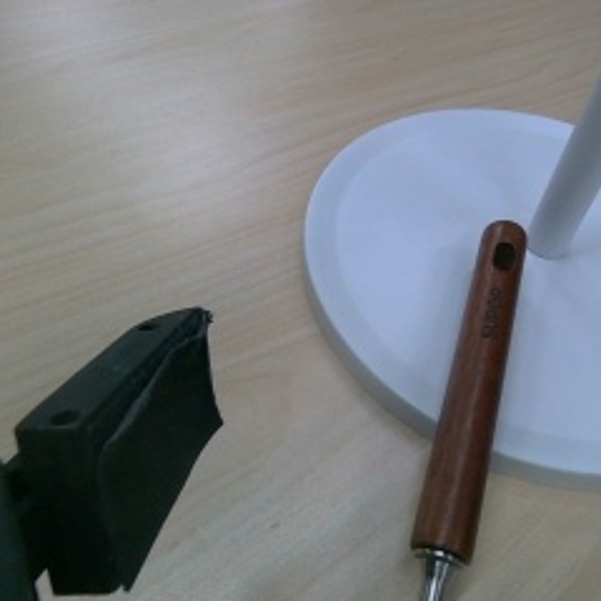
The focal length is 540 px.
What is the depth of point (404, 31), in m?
0.37
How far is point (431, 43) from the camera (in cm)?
36.3
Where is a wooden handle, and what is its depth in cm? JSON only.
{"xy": [474, 386], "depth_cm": 17.3}
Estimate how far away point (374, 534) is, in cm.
15.9
